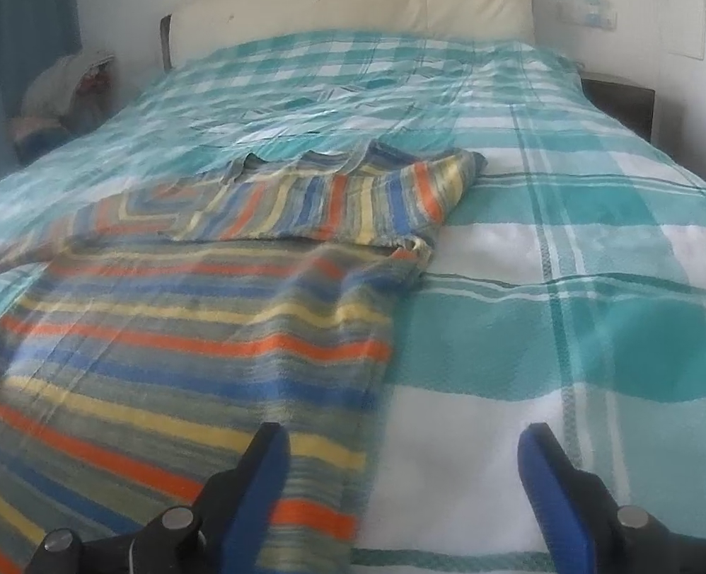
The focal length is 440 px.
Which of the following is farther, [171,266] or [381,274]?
[171,266]

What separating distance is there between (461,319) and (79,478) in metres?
0.204

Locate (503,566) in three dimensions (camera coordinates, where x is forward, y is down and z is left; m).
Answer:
(0.111, 0.088, -0.046)

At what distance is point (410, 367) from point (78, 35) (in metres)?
2.930

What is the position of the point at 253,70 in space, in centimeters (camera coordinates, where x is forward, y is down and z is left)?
(147.1, -81.5, 39.1)

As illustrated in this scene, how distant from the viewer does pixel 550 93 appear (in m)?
0.830

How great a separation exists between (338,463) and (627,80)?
74.96 inches

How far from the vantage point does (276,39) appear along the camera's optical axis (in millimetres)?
1548

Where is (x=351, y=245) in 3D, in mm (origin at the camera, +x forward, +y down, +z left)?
(296, -28, 1)

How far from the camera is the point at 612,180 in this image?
1.093ft

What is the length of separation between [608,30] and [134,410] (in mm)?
2040

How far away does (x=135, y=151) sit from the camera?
2.553ft

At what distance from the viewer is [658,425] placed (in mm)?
140

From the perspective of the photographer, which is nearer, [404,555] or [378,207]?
[404,555]

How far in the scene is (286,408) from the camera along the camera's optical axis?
17.0cm

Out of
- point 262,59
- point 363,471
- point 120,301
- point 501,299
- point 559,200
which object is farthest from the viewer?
point 262,59

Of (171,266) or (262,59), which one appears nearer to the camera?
(171,266)

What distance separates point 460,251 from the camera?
0.277 metres

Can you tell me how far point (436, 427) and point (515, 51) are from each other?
4.839 feet

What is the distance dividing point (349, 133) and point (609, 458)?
50.4cm

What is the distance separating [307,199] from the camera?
38.1cm

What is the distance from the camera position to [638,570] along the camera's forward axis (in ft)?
0.162

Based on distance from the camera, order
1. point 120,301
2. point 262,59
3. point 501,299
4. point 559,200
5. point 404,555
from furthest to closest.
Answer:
point 262,59, point 559,200, point 120,301, point 501,299, point 404,555
